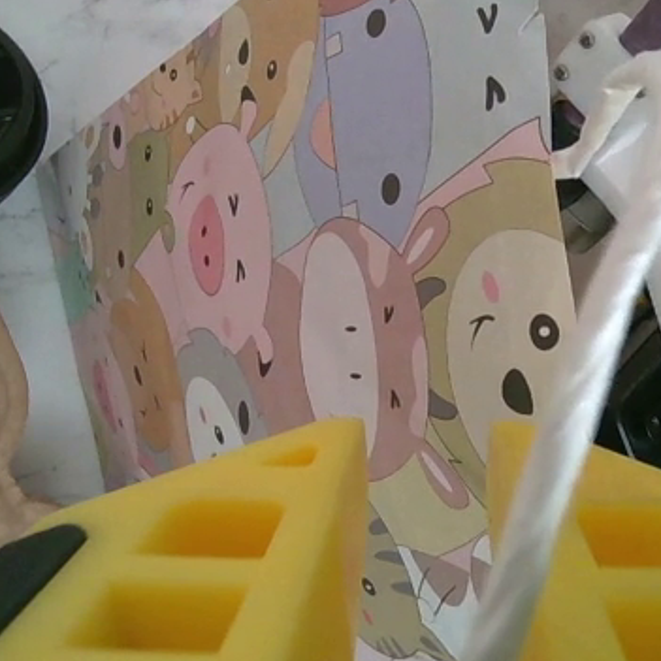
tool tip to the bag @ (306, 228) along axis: 8.5 centimeters
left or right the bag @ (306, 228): left
